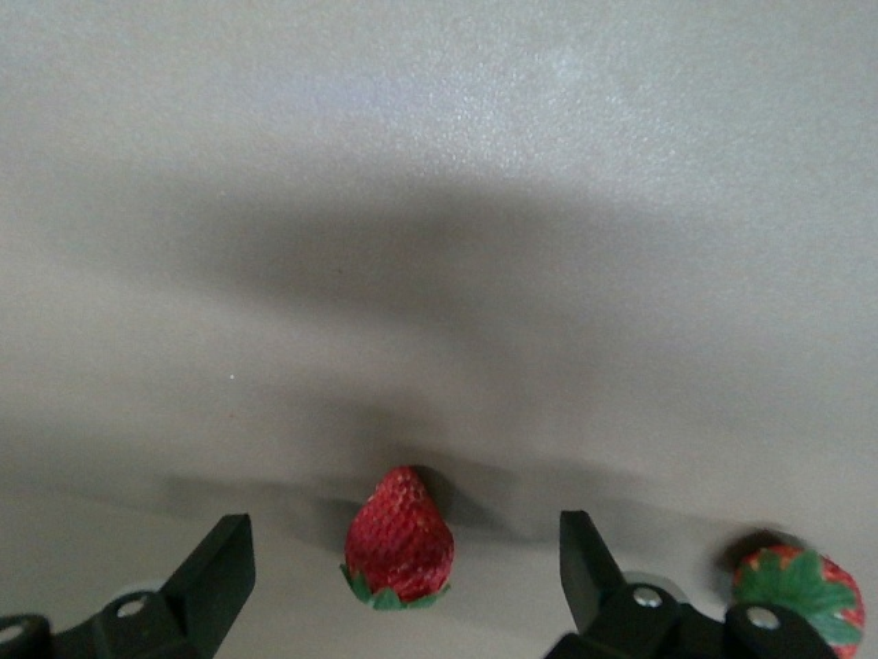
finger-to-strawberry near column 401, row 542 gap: 1.7 cm
